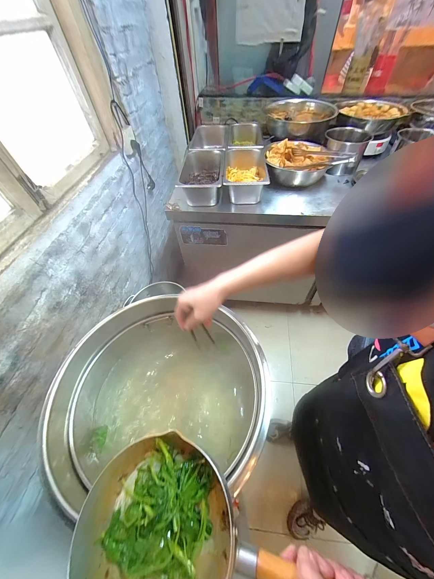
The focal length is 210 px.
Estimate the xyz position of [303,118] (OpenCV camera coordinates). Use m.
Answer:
(0.457, -0.886, 1.104)

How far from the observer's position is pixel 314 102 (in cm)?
108.2

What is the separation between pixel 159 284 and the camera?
94.8cm

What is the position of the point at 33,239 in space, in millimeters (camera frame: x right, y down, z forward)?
(-479, -129, 582)

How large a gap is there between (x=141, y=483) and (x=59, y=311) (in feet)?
1.749

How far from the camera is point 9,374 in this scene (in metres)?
0.512

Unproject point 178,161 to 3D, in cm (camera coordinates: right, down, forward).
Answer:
(-24.6, -83.9, 143.5)

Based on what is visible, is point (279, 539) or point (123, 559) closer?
point (123, 559)

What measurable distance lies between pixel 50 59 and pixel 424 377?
1149 mm

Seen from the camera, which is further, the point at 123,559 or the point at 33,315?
the point at 33,315

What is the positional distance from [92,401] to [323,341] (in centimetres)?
124.9

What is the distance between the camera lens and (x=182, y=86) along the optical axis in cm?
117.9

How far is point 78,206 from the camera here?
27.98 inches

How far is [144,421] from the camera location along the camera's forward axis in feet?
1.789

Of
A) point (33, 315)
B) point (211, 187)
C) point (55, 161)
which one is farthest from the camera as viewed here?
point (55, 161)

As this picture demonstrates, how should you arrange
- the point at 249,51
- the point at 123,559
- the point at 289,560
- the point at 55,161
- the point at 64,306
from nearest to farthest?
the point at 289,560 → the point at 123,559 → the point at 64,306 → the point at 55,161 → the point at 249,51

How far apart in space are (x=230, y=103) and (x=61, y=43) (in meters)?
0.737

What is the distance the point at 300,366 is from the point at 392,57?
1.628 m

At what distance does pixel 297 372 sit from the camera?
118.3cm

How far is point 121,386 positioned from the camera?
61.0 centimetres

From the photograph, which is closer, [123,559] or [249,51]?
[123,559]

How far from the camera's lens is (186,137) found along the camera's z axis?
138.0 centimetres

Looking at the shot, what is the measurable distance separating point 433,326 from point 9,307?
751mm
